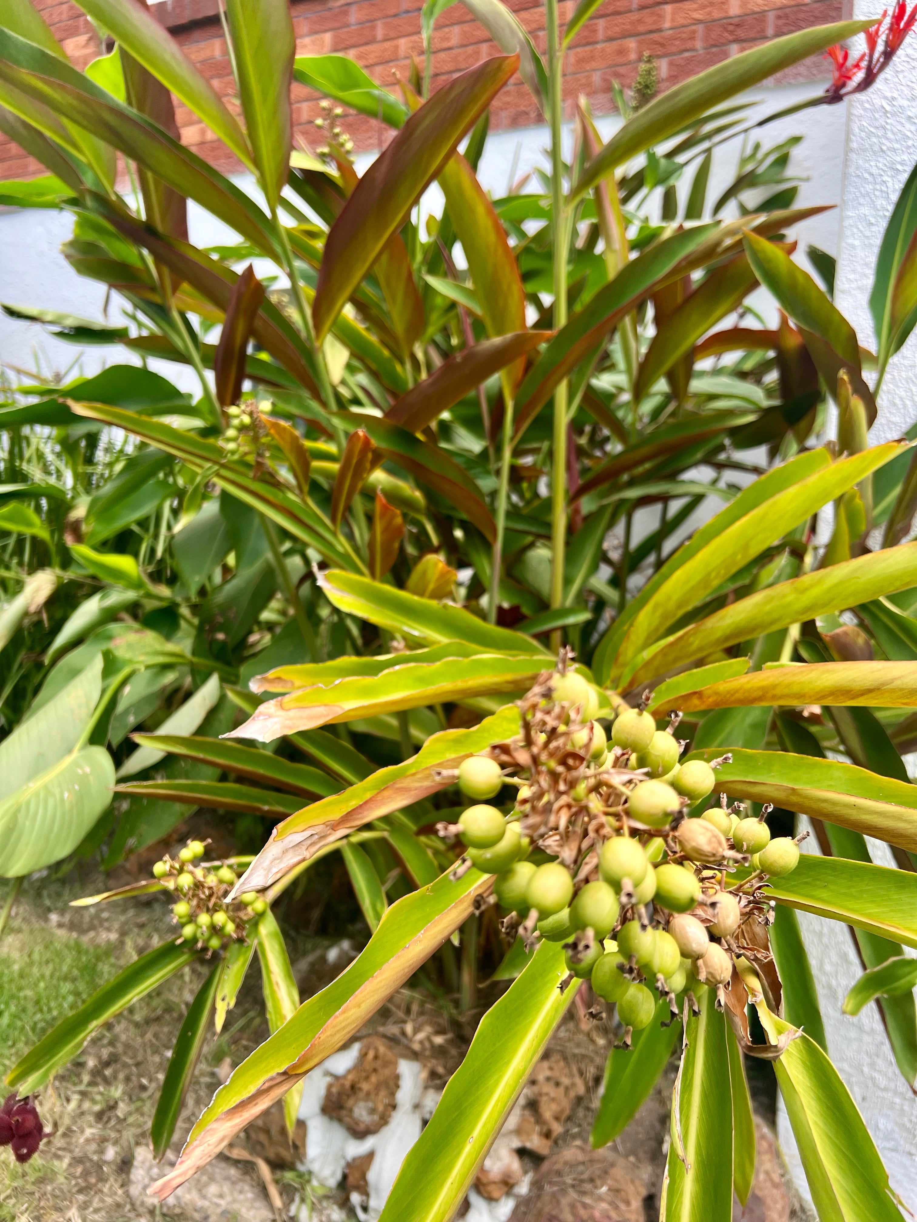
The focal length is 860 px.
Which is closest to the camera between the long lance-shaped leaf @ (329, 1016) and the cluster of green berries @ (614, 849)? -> cluster of green berries
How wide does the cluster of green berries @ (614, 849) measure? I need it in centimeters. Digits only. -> 14.1
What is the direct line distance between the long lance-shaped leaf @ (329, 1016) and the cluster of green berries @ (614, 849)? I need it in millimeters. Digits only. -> 207
